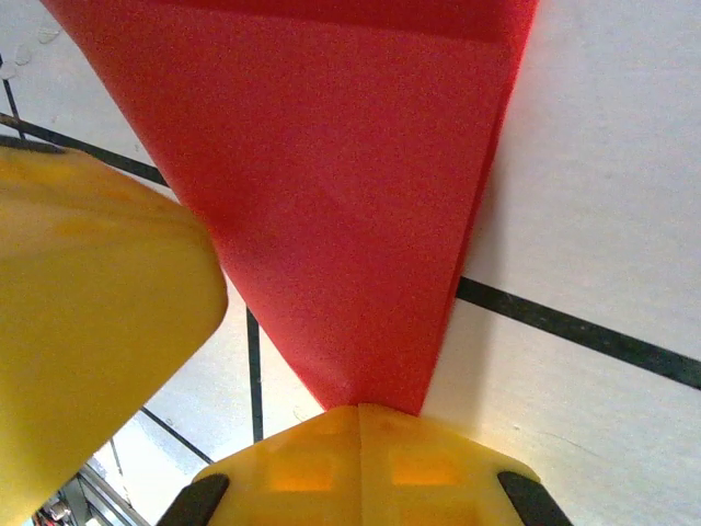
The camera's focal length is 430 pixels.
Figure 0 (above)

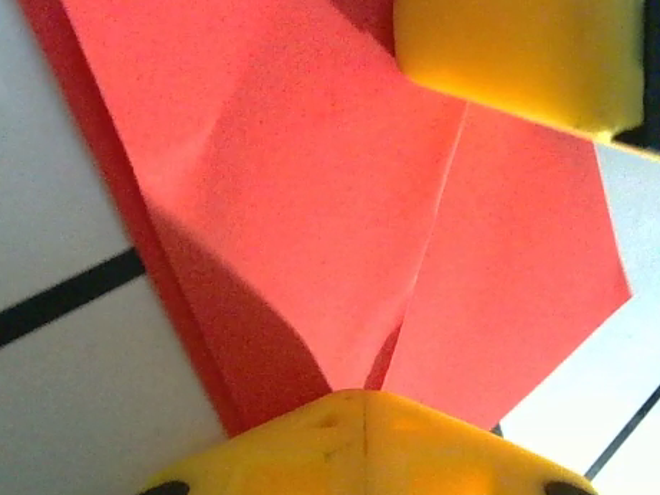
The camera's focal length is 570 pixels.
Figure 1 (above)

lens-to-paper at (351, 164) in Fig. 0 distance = 6.5 cm
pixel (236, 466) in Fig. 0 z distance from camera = 6.6 cm
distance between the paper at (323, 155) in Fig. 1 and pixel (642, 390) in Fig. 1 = 11.9 cm
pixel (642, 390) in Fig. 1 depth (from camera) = 15.2 cm
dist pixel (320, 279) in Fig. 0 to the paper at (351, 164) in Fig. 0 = 2.3 cm
